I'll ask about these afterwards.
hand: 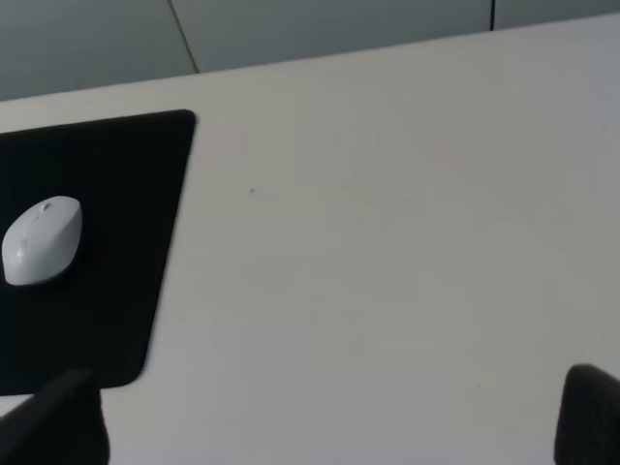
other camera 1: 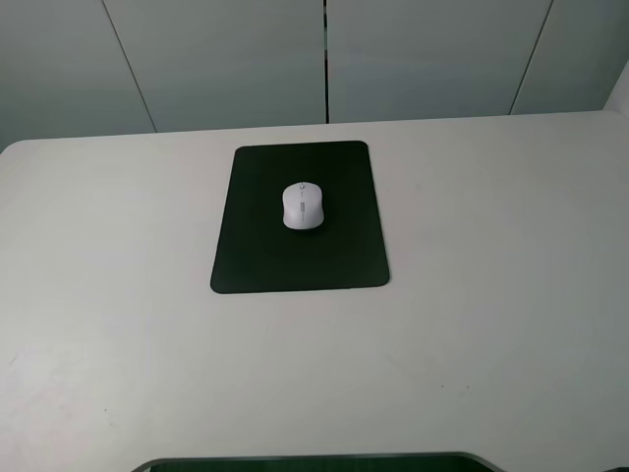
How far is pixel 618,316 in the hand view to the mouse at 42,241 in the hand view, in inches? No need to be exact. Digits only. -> 18
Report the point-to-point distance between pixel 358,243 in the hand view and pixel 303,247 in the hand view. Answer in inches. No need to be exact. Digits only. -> 2
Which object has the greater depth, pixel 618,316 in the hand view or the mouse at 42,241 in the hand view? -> mouse at 42,241 in the hand view
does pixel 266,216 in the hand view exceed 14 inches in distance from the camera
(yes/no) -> yes
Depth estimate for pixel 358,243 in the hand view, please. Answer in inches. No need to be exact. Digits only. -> 19
